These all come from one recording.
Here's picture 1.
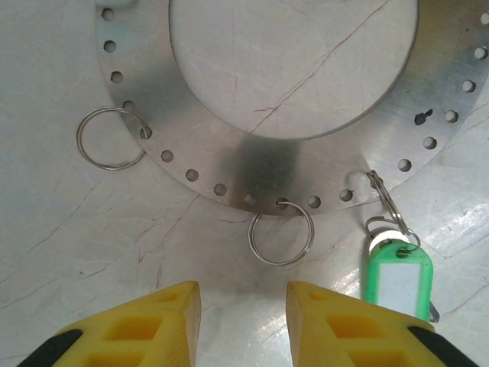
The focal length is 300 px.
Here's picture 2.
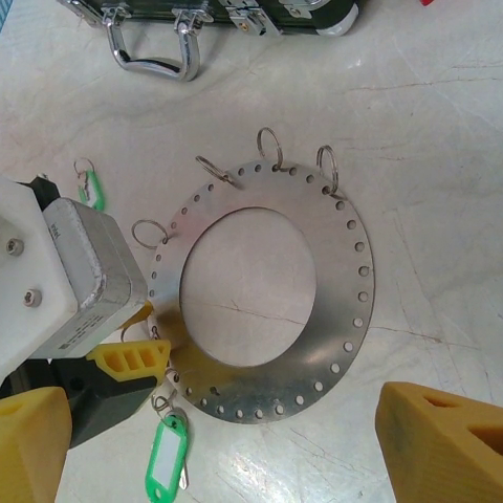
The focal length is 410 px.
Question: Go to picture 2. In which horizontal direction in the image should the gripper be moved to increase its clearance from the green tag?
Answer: right

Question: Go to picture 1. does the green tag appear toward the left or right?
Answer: right

